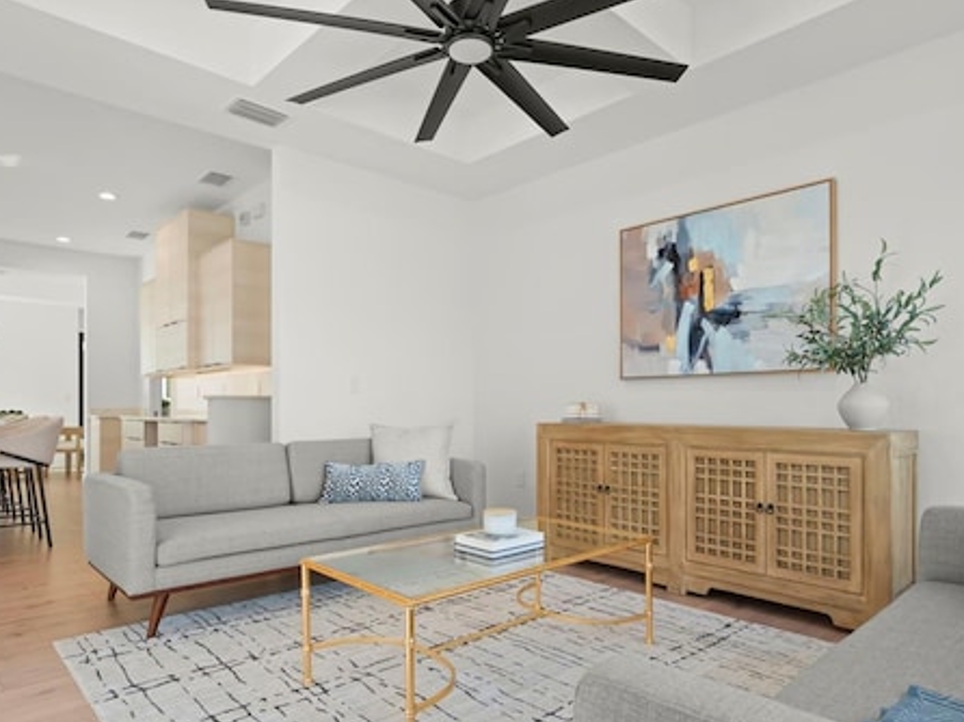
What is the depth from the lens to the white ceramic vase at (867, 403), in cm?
289.8
